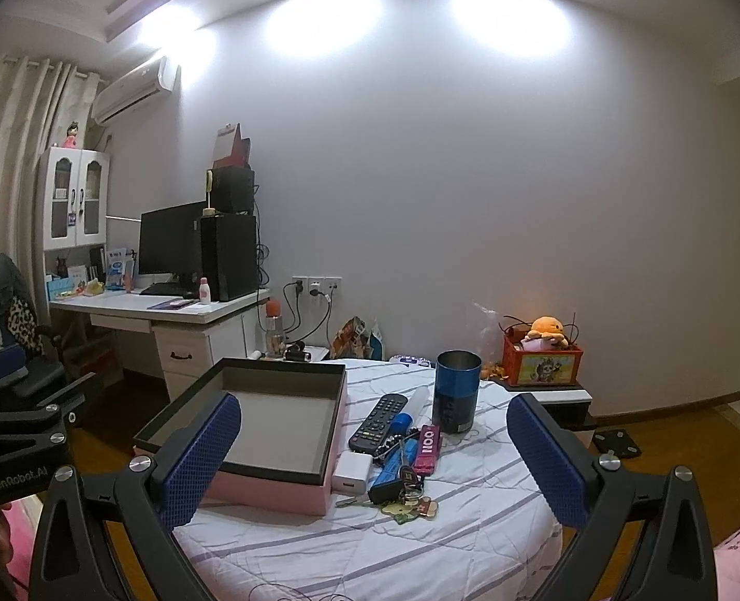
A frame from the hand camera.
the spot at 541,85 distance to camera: 43.6 in
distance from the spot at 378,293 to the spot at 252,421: 41.1 in
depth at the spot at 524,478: 11.7 in
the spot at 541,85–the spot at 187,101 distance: 77.0 in
